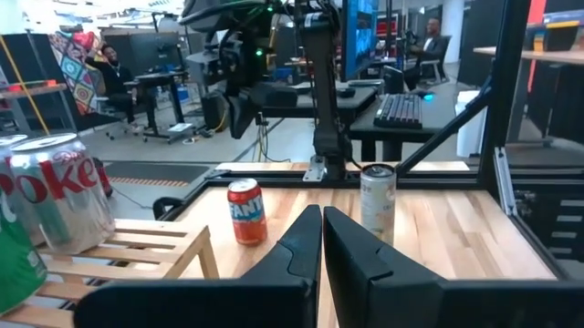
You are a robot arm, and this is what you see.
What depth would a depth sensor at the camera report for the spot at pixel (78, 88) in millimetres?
approximately 4437 mm
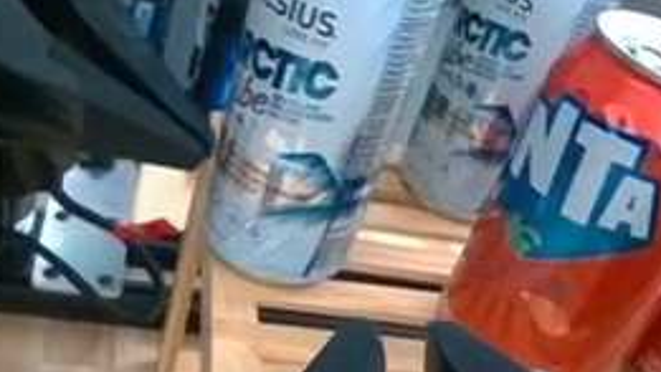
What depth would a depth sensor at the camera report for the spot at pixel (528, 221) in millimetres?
approximately 241 mm
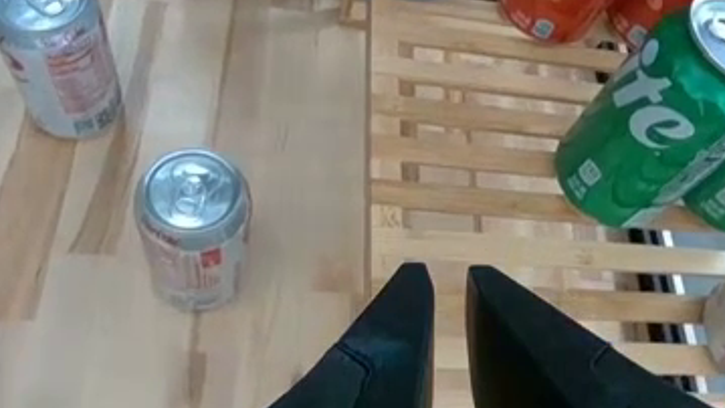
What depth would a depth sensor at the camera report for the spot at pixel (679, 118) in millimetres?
approximately 261 mm
